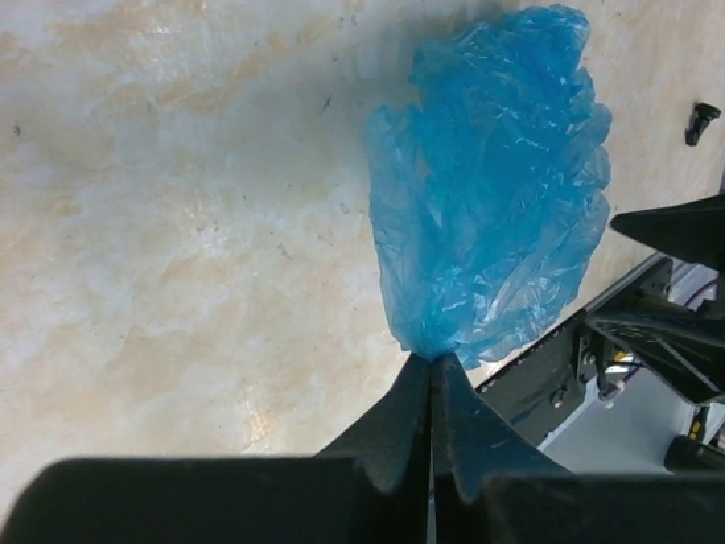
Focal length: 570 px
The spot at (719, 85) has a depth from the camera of 22.7 inches.
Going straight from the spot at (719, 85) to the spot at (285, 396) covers 22.5 inches.
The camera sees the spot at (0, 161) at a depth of 7.7 inches.
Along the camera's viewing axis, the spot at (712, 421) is 40.9 inches out.
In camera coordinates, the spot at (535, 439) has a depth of 20.2 inches.
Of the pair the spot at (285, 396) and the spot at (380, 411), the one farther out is the spot at (285, 396).
